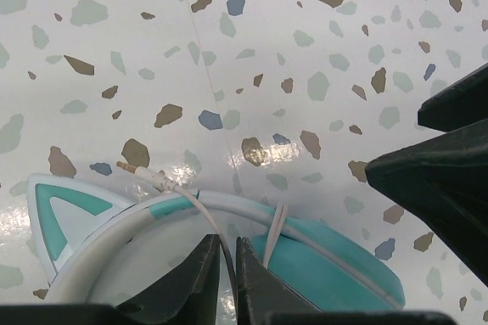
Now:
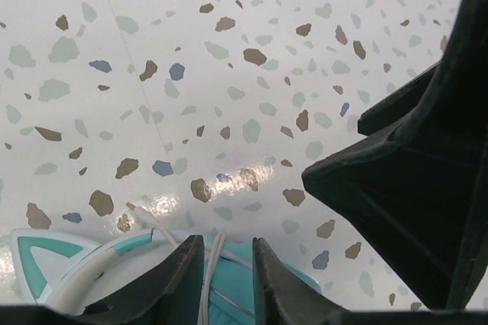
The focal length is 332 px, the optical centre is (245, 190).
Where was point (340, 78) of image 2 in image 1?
[428, 33]
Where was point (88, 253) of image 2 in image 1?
[118, 212]
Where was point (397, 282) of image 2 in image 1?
[472, 285]
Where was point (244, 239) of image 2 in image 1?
[299, 215]
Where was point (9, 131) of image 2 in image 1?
[34, 58]
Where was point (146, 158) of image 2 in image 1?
[192, 106]
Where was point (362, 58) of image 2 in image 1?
[457, 10]
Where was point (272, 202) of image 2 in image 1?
[335, 174]
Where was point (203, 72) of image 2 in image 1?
[266, 9]
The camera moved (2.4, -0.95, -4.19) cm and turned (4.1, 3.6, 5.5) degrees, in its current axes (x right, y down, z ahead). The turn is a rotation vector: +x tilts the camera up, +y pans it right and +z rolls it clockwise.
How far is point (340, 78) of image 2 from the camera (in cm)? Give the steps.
Match in image 1: (428, 33)
Lens distortion: small
Without the rotation = (428, 33) rotated by (-4.1, -3.6, -5.5) degrees = (383, 51)
Shift in x = 383 - 340 = 43 px
Pixels from centre = 383 - 245 = 138 px
Depth = (focal length * move right - pixels from centre * move ahead) / shift = (332 * 2.4 - 138 * (-4.19)) / 43 = (796.8 - (-578.22)) / 43 = 1375.02 / 43 = 32.0 cm
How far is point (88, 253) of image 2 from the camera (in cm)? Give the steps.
Match in image 1: (118, 212)
Lens distortion: small
Without the rotation = (118, 212) rotated by (-4.1, -3.6, -5.5) degrees = (96, 250)
Shift in x = 96 - 88 = 8 px, too small to triangulate
Depth ≈ 19.3 cm
